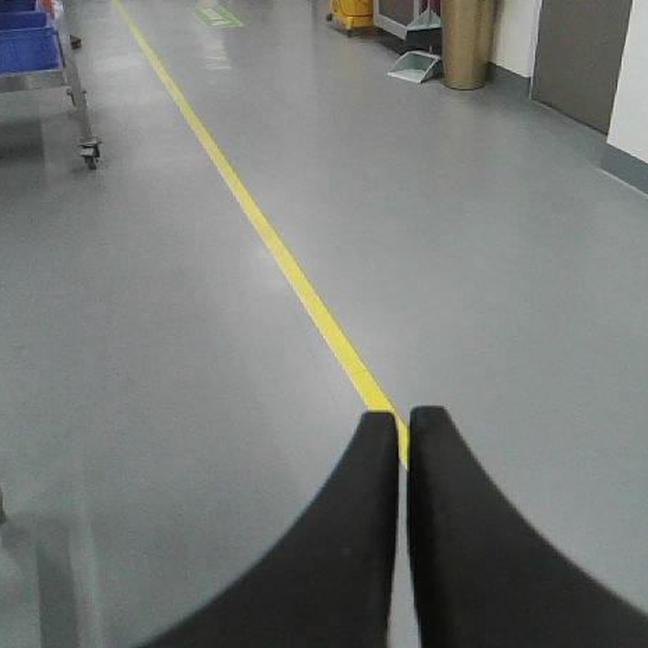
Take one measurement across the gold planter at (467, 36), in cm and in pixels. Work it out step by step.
Actual size ≈ 26.5 cm
Edge pixels: (442, 36), (492, 36)
Size in the image = 492 - 442 = 50 px
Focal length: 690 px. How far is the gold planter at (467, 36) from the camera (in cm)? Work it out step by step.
Distance from the camera = focal length · actual size / size in the image = 690 · 26.5 / 50 = 365.7 cm
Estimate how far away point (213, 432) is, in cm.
152.2
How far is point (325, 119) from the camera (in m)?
3.311
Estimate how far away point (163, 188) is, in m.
2.601
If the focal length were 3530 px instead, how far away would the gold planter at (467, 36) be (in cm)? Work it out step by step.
Distance from the camera = focal length · actual size / size in the image = 3530 · 26.5 / 50 = 1870.9 cm
